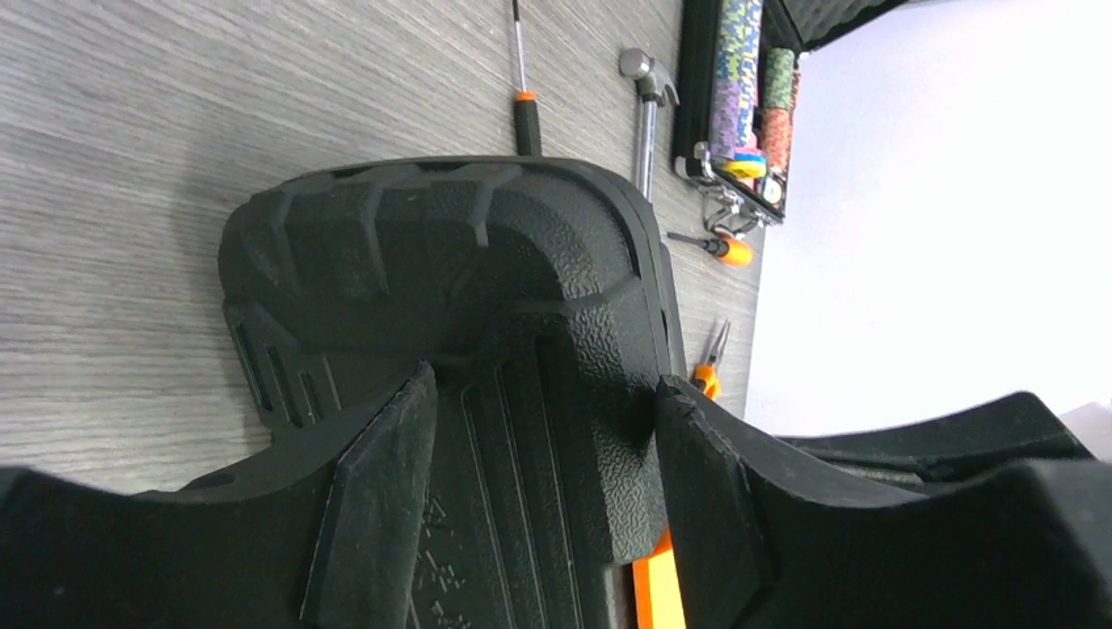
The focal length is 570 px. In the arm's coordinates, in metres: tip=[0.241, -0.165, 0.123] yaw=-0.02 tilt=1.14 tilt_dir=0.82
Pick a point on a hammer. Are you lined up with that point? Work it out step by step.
Hammer: pixel (639, 66)
Going straight down, the gripper lands at: (543, 385)
Offset right in the image ≈ 0.264 m
Offset up in the image ≈ 0.163 m
Image right, in the arm's axes = (cos(yaw), sin(yaw)) = (cos(-0.02), sin(-0.02)) = (1.000, -0.020)
Image up, in the arm's axes = (-sin(yaw), cos(yaw)) = (0.020, 1.000)
Move = offset right · image right + offset up · image up = 0.264 · (1.000, -0.020) + 0.163 · (0.020, 1.000) = (0.267, 0.158) m
New position = tip + move = (0.241, -0.165) + (0.267, 0.158) = (0.508, -0.007) m
Distance to move = √(0.267² + 0.158²) = 0.310 m
Lined up (within 0.02 m)? 0.310 ≥ 0.02, so no
